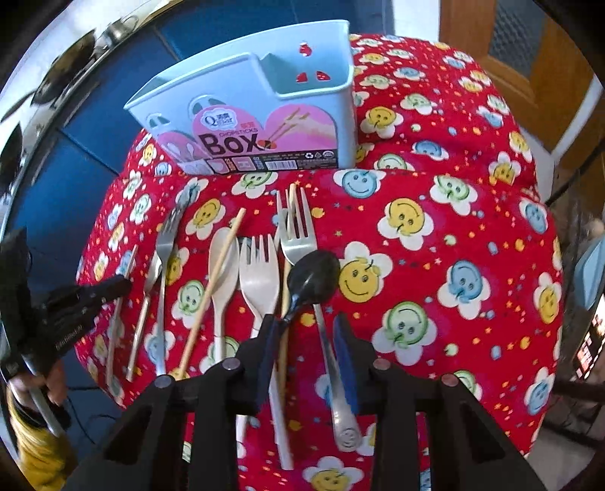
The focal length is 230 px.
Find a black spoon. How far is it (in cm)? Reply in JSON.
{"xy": [314, 277], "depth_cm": 14.0}
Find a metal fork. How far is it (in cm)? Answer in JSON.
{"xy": [299, 244], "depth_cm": 15.5}
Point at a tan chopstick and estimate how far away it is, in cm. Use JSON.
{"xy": [215, 273], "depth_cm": 16.0}
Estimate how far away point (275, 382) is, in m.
0.13
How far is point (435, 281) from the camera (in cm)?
13.1
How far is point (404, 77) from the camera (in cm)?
18.9
